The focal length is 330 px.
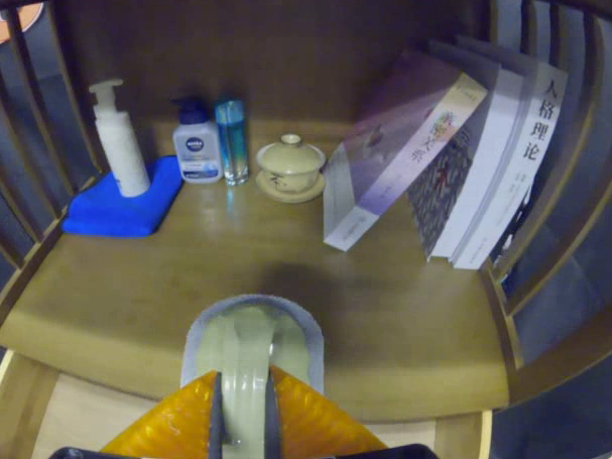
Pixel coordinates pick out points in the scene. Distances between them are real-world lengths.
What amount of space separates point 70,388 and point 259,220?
0.357 m

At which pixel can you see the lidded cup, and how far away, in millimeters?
[290, 166], 369 millimeters

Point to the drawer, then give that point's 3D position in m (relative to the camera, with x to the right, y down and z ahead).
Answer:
(73, 411), at (-0.274, 0.261, 0.259)

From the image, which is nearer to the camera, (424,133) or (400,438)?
(424,133)

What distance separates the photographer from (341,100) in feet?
1.233

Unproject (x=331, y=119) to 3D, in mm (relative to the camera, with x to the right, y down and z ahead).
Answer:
(37, -161, 397)

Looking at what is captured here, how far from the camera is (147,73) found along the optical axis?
33.9cm

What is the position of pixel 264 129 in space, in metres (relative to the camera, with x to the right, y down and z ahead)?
(-0.050, -0.153, 0.412)

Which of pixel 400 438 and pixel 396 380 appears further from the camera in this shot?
pixel 400 438

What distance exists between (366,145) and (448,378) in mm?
273

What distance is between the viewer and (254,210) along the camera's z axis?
40.1cm

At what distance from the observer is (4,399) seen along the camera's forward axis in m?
0.178

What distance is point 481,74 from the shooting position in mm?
209

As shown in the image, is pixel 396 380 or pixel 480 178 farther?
pixel 480 178

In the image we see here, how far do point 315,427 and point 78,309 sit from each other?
292 millimetres

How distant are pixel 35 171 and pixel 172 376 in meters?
0.314

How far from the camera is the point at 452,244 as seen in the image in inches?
12.99

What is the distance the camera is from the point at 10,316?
0.233 meters

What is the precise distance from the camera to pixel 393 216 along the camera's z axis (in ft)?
1.320
